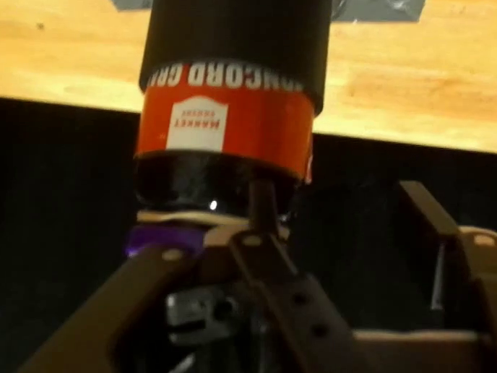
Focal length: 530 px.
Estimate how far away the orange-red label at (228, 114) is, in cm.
20.4
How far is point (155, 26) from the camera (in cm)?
21.2
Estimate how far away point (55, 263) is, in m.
0.702
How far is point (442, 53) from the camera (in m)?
0.315
